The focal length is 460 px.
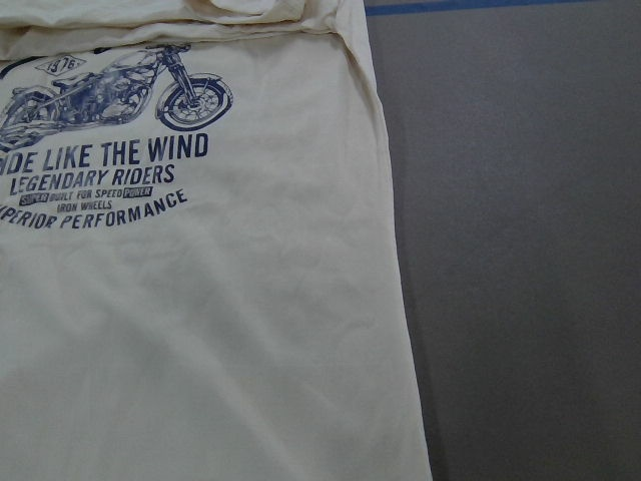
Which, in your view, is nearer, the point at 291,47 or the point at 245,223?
the point at 245,223

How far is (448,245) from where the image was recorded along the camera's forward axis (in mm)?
253

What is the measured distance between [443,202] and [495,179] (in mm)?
34

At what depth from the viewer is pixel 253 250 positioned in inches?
10.29

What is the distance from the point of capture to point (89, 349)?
0.804 feet

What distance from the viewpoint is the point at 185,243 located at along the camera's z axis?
0.878 feet

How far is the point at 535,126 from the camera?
281 millimetres

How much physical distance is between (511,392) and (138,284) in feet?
0.660

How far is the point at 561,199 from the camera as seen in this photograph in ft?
0.845

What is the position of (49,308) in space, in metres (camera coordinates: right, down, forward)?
(-0.152, 0.039, 0.258)

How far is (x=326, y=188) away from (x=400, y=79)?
9.8cm

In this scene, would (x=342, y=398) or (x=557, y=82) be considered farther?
(x=557, y=82)

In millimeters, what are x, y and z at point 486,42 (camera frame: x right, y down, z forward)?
(112, -134, 315)

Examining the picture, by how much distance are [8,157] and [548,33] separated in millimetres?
374

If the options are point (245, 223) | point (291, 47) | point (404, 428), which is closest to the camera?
point (404, 428)

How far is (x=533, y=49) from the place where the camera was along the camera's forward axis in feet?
1.008

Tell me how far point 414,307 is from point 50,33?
13.37 inches

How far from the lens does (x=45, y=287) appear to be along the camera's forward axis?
0.265 meters

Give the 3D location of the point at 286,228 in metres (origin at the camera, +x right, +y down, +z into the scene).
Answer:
(-0.020, -0.006, 0.265)

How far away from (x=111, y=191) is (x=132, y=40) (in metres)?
0.129

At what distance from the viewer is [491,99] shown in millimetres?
293

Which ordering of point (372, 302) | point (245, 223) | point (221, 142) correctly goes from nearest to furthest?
point (372, 302) < point (245, 223) < point (221, 142)

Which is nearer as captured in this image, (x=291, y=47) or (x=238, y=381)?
(x=238, y=381)
